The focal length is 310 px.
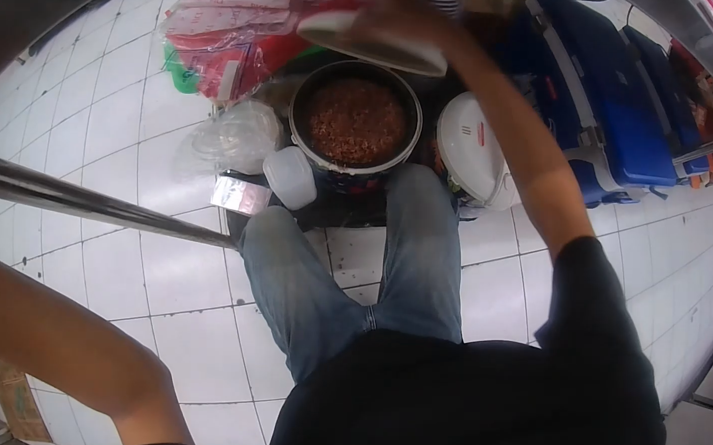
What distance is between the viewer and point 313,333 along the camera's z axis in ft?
1.732

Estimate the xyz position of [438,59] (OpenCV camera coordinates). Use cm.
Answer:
(11.5, -22.6, 37.0)

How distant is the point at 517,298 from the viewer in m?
0.839

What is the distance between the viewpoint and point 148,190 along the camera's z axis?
85.2 cm

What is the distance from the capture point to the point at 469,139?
0.551 meters

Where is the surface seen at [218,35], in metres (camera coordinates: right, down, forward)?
(-0.240, -0.349, 0.442)

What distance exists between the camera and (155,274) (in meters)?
0.815

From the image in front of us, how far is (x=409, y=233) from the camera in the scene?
55.5cm

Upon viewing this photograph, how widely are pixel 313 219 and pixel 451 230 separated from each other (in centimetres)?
34.7

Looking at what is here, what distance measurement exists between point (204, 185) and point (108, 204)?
0.576 meters

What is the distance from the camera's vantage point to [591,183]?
47.9 cm

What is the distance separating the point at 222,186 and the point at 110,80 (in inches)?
36.60

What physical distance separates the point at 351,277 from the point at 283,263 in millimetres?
315

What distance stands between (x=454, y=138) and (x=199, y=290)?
31.33 inches

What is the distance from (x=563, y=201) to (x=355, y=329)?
422mm

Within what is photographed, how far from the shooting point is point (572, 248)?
0.261 m

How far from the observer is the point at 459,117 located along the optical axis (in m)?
0.554

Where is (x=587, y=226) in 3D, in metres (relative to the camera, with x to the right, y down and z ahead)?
(0.248, -0.003, 0.261)
